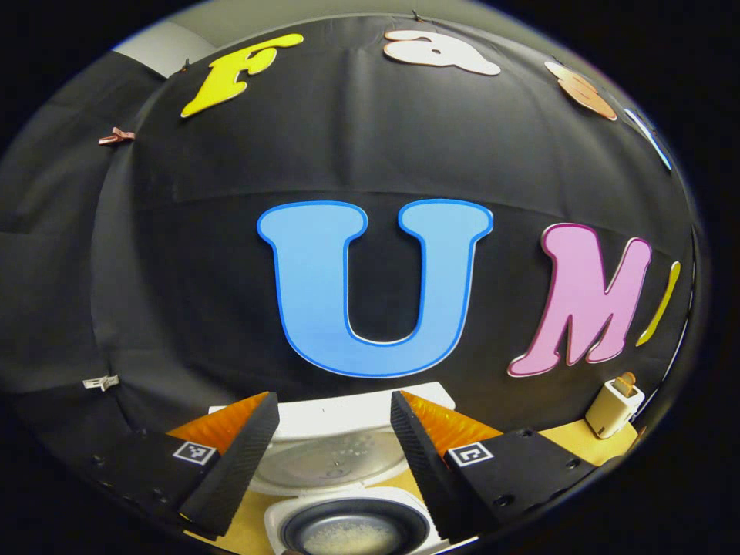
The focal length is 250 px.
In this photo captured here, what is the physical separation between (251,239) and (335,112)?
0.890 ft

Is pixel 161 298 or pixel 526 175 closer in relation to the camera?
pixel 526 175

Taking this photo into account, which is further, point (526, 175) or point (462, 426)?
point (526, 175)

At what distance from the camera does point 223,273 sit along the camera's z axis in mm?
368

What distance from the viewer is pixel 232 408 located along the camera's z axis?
0.100 m

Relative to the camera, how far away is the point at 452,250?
330 mm

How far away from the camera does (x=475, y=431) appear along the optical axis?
8.5 centimetres

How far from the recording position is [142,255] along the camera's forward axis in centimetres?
36.1

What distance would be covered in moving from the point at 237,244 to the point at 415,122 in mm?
359

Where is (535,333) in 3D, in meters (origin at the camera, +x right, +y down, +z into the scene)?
(0.289, 0.103, 0.347)

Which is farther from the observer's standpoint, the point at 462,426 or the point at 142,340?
the point at 142,340

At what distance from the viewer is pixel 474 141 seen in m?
0.298

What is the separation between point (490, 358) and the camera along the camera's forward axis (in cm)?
36.9

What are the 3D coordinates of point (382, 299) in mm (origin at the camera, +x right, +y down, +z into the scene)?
(19, 36, 359)

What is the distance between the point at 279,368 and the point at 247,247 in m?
0.261

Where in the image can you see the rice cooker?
(353, 520)

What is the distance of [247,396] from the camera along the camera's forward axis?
45.3cm
